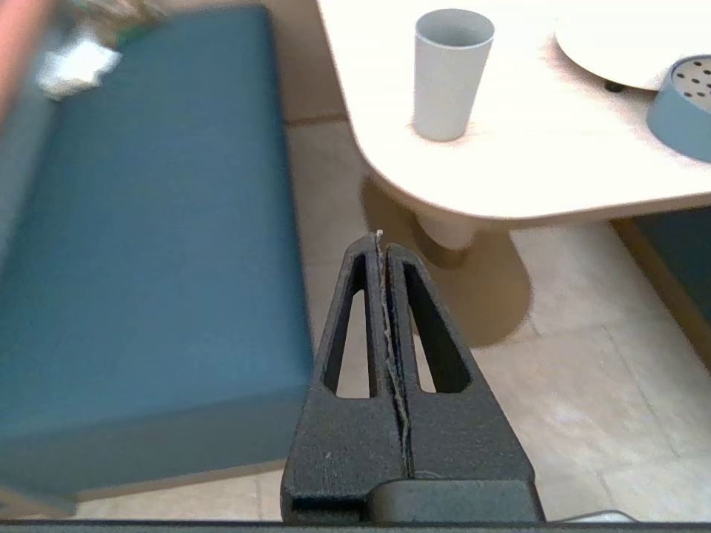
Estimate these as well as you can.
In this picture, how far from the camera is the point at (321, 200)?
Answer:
approx. 1.503m
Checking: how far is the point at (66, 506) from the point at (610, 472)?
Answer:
approx. 1.119m
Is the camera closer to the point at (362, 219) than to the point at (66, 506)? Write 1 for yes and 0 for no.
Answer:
0
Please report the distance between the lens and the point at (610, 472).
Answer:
approx. 1.044m
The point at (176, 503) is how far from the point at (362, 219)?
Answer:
approx. 0.887m
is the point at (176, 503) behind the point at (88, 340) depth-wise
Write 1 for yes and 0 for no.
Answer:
1
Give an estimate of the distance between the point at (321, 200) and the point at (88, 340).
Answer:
approx. 0.902m
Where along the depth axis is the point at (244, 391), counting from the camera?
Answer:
approx. 0.678m
